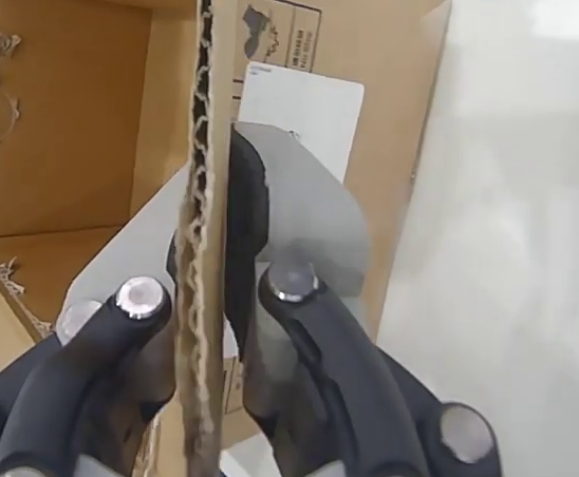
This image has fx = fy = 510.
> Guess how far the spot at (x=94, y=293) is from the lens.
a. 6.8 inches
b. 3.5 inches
b
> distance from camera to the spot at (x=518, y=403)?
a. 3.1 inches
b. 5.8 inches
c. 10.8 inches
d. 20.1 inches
c
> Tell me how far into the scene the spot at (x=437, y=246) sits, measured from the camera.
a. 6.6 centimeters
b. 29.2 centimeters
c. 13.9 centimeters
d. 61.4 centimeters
b
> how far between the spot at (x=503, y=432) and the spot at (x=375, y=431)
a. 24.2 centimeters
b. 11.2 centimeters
a
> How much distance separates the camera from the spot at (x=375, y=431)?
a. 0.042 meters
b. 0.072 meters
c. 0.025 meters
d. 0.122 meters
b
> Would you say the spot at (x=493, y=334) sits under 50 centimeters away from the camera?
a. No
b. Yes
b
